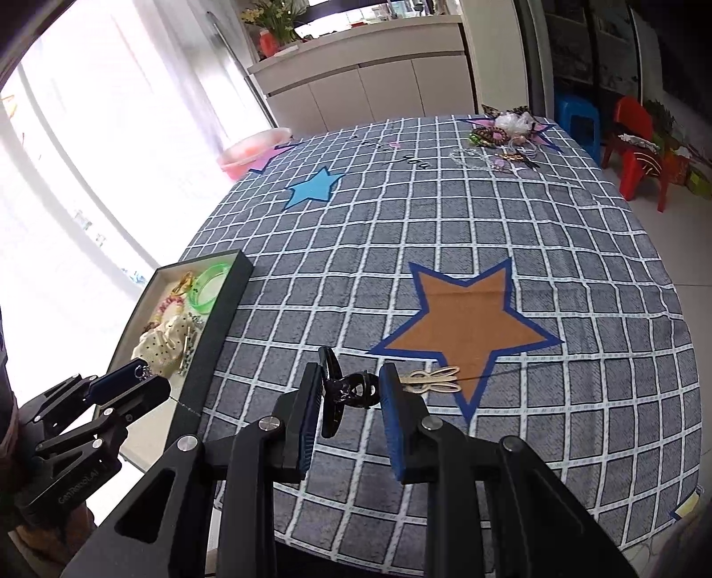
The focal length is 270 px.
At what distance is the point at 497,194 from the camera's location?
0.980 feet

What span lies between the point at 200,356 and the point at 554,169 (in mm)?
553

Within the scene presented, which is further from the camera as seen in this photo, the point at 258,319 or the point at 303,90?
the point at 303,90

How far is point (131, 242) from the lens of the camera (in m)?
0.633

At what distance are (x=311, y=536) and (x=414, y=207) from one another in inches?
14.29

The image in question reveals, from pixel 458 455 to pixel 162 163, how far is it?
3.651 feet

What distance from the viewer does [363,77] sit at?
108.8 cm

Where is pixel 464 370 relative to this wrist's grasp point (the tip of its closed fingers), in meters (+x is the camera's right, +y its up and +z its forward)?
(0.090, -0.015, 0.067)

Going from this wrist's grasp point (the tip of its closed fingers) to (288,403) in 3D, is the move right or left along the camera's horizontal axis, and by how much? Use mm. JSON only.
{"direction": "left", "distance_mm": 21}

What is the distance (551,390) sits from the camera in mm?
161

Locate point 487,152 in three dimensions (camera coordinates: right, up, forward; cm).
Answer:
(23.0, 25.0, 36.0)

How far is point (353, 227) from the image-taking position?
334 millimetres

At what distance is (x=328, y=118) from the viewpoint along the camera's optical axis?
4.377 feet

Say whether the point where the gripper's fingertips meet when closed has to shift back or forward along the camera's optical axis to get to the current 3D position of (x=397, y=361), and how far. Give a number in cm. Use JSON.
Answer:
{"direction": "forward", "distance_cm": 9.0}

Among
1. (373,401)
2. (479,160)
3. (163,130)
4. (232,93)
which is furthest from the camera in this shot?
(232,93)

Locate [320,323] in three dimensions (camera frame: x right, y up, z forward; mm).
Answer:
(-27, -19, 265)

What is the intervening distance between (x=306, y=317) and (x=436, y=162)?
317 millimetres

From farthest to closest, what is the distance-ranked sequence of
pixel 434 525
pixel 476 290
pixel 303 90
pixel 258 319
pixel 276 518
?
pixel 303 90
pixel 258 319
pixel 476 290
pixel 276 518
pixel 434 525

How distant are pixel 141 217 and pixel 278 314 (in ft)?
2.657

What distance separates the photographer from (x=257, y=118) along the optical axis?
1.266 meters

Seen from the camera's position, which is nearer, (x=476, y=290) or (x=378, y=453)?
(x=378, y=453)

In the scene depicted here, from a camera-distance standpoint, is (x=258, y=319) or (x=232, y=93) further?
(x=232, y=93)

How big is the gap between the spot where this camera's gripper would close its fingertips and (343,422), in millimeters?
93

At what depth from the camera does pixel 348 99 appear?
1218mm

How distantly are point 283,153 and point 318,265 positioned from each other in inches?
18.45

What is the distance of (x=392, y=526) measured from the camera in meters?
0.144

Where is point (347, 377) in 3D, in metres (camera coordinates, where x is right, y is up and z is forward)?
(0.000, -0.032, 0.118)
